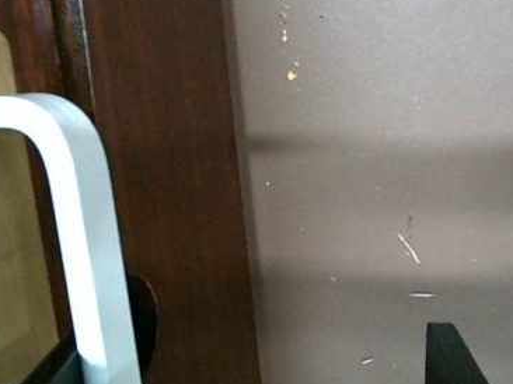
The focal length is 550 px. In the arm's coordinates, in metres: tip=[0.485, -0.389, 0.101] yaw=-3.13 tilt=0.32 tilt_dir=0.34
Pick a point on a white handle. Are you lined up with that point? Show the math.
White handle: at (65, 138)
Going straight down, the gripper lands at: (348, 216)
Offset right in the image ≈ -0.030 m
Offset up in the image ≈ 0.068 m
Image right, in the arm's axes = (cos(yaw), sin(yaw)) = (cos(-3.13), sin(-3.13)) = (-1.000, -0.012)
Image up, in the arm's axes = (-sin(yaw), cos(yaw)) = (0.012, -1.000)
Move = offset right × image right + offset up × image up = -0.030 × (-1.000, -0.012) + 0.068 × (0.012, -1.000) = (0.031, -0.068) m
New position = tip + move = (0.485, -0.389) + (0.031, -0.068) = (0.516, -0.457) m
Length of the move = √(0.031² + (-0.068)²) = 0.075 m
Lined up (within 0.02 m)? 0.075 ≥ 0.02, so no
